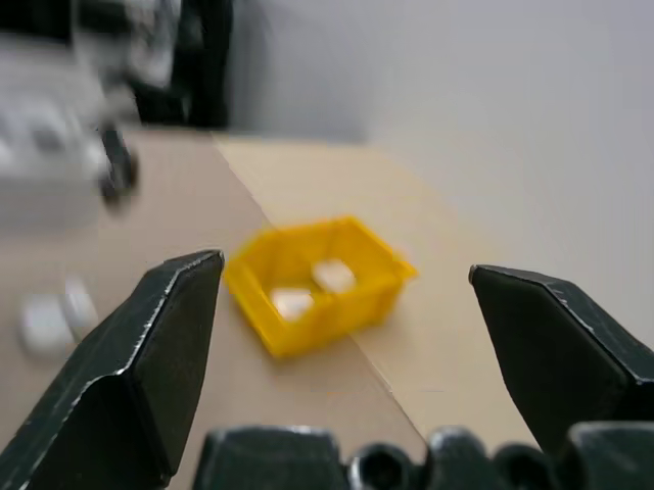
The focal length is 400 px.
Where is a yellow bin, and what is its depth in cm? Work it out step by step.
Location: (278, 259)
Endpoints: (242, 309), (389, 248)
Size in pixels = sqrt((389 - 242)^2 + (309 - 248)^2) = 159 px
Physical size ≈ 17.6 cm
Depth = focal length * physical size / size in pixels = 400 * 17.6 / 159 = 44.3 cm
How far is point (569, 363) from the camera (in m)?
0.067
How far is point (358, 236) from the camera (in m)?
0.483
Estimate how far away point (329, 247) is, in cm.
47.6
